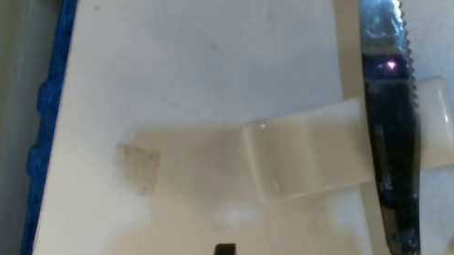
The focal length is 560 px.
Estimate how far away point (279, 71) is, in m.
0.218
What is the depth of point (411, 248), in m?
0.200
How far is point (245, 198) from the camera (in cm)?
22.3
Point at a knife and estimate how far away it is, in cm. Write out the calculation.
Location: (387, 68)
Endpoints: (371, 145), (419, 140)
Size in the image = sqrt((419 - 371)**2 + (145 - 140)**2) = 48 px
True size ~ 1.6 cm
Depth = focal length * true size / size in the image = 560 * 1.6 / 48 = 18.7 cm
